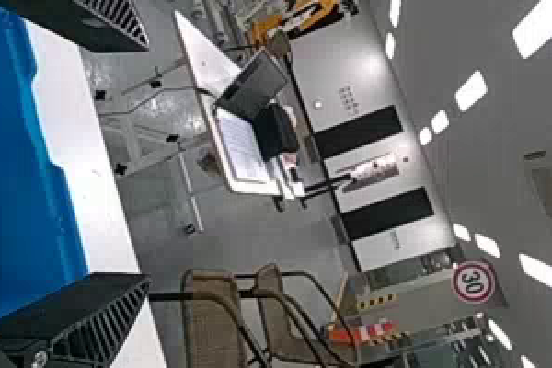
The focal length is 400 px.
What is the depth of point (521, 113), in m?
4.004
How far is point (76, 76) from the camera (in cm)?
52.2
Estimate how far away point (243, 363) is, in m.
1.475
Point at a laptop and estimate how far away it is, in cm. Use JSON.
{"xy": [260, 81], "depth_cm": 134.5}
